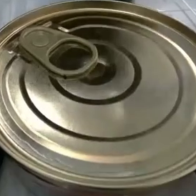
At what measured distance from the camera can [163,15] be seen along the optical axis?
9.6 centimetres

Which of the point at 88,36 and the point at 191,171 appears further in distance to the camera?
the point at 88,36

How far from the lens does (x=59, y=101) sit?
0.077 m

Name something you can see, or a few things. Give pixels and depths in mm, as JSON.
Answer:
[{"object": "tin", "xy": [106, 98], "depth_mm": 80}]

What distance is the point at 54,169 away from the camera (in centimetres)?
6.2

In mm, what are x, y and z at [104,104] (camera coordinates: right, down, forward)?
(2, 2, 78)

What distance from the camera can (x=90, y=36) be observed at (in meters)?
0.094

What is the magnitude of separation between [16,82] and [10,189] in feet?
0.144

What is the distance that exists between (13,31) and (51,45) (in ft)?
0.054

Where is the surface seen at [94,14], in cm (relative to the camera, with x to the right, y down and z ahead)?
(-0.2, -3.6, 9.9)

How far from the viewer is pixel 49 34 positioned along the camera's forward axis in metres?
0.088

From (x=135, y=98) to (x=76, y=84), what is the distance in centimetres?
2.1

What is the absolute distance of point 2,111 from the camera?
7.0cm

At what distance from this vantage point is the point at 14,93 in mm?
76

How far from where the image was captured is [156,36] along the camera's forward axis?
0.095 m

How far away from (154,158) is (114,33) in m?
0.053

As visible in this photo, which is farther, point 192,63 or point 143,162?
point 192,63
